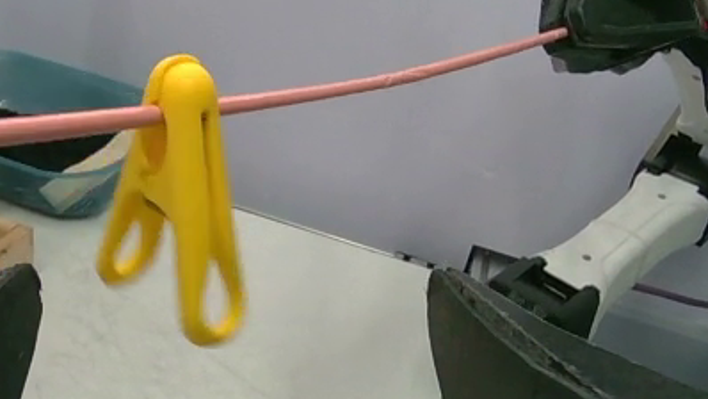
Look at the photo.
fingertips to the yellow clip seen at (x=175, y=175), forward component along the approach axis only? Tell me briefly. Close to 0.5 in.
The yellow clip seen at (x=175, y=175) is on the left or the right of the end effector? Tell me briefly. Left.
